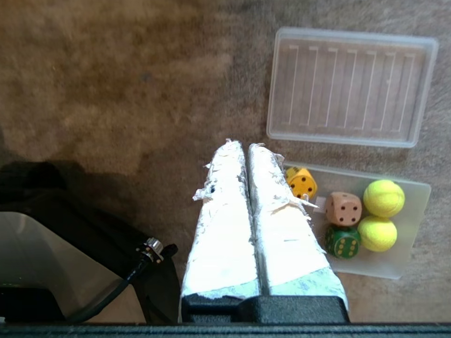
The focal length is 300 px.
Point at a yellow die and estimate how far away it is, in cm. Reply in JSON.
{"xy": [301, 182], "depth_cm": 51.4}
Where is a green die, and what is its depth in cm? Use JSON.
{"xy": [342, 241], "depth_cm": 54.5}
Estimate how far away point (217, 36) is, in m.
0.51
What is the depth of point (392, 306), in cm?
64.2
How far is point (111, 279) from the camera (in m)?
0.36
